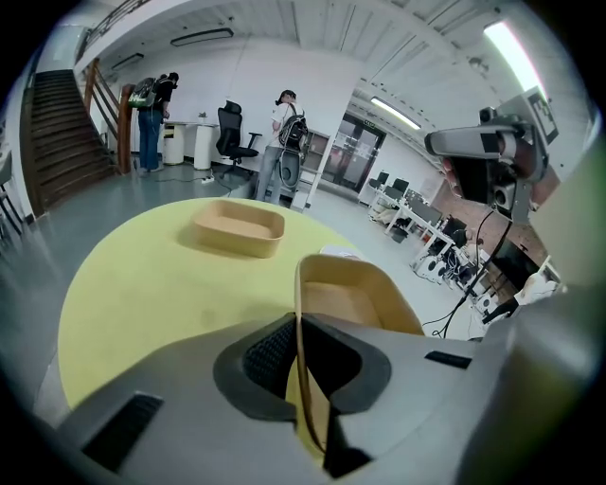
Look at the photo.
Prompt: How much depth separates the spot at pixel x=211, y=285 from the spot at pixel x=383, y=259 in meters? Number only.
Response: 1.80

Prompt: What distance separates the spot at pixel x=287, y=278 from the camera in meters? Number only.
Response: 0.23

Prompt: Please tell me the depth of the spot at pixel x=332, y=181 as seen from the camera. In meters, please. Number only.
Response: 4.74

